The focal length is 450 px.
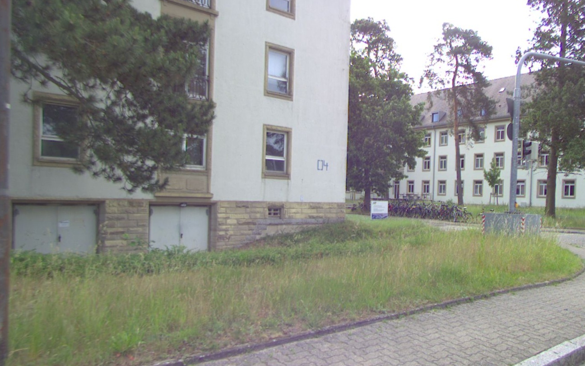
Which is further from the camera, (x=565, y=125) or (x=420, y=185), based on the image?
(x=420, y=185)

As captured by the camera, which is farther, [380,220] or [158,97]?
[380,220]

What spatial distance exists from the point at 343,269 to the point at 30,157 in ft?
39.9

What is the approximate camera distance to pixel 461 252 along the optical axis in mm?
8569

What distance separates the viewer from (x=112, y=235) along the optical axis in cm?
1600

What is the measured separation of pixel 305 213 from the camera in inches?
822

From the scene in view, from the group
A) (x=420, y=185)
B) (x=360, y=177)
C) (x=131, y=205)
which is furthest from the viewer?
(x=420, y=185)

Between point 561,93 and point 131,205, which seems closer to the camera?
point 131,205

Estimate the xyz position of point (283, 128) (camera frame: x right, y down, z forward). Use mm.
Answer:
(-385, -2326, 20182)

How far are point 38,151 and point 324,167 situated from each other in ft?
38.4

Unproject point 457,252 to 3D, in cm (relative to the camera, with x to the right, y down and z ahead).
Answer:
(311, 126, 820)

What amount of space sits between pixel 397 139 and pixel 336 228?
1586cm

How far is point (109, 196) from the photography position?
1598 cm

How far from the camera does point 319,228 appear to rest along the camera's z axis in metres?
20.3

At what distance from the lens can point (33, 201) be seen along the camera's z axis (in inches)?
593

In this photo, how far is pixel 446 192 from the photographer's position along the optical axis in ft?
209

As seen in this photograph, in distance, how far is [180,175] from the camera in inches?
687

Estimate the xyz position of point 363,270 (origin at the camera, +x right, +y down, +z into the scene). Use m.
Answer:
(1.09, 1.29, 6.75)

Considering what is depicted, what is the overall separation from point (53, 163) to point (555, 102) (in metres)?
25.4

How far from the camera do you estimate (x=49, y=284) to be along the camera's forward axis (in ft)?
18.5

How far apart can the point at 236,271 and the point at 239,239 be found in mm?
12692

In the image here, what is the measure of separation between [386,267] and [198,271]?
2872 mm

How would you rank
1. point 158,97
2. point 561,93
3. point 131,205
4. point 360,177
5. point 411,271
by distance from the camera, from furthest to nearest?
1. point 360,177
2. point 561,93
3. point 131,205
4. point 158,97
5. point 411,271
